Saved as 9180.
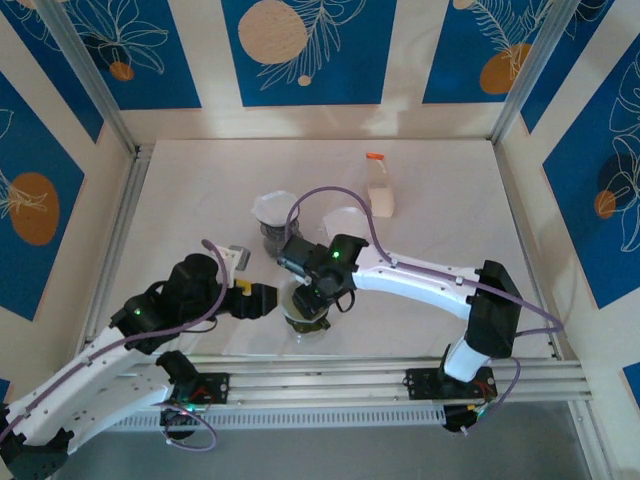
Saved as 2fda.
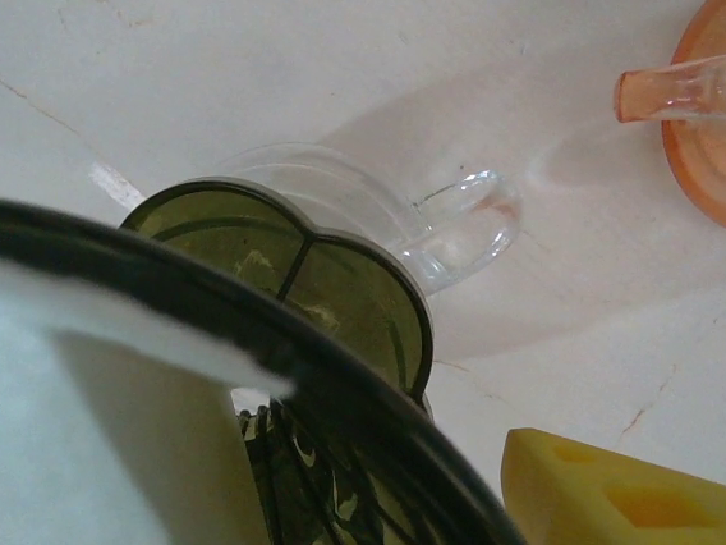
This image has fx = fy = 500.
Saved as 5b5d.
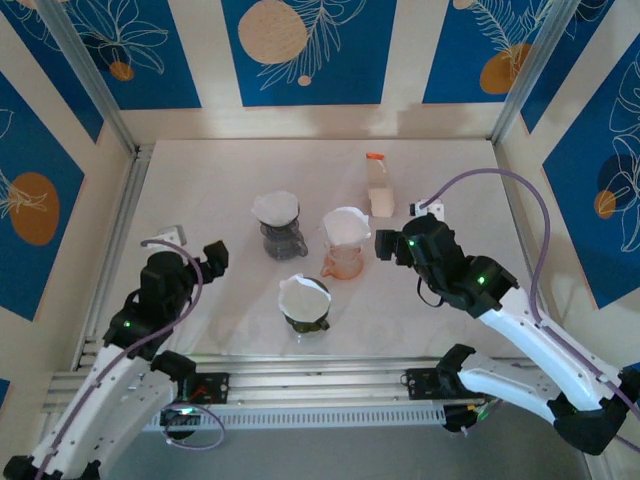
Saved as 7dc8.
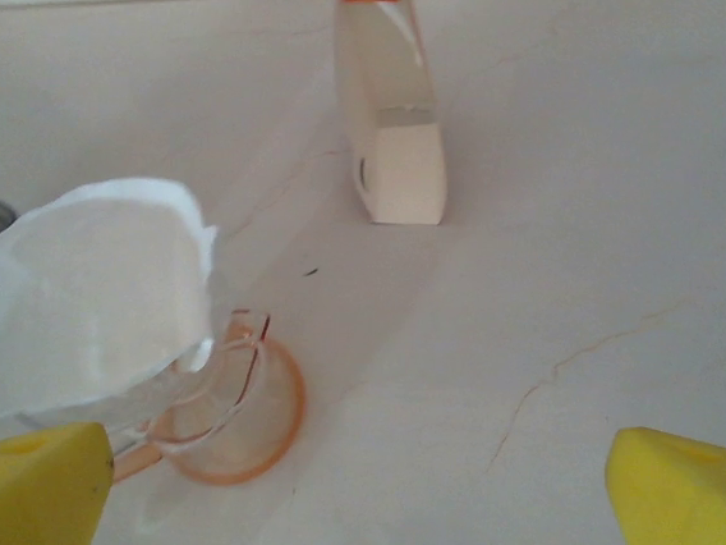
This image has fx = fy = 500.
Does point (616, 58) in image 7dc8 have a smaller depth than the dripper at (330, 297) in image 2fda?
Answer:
No.
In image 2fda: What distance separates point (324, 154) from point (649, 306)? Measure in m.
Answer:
0.147 m.
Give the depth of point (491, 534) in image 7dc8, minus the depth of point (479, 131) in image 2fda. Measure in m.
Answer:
0.107 m.
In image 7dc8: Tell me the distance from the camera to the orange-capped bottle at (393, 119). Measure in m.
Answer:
0.431 m.
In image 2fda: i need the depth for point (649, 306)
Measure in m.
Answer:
0.208 m.
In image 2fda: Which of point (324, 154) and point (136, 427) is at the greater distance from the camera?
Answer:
Point (324, 154).
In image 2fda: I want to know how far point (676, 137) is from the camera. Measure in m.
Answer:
0.179 m.
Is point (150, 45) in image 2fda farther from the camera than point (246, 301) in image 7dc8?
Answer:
No.
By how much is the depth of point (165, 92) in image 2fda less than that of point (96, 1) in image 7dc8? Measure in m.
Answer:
0.400 m.
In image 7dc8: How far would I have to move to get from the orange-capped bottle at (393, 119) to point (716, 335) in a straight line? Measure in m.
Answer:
0.289 m.
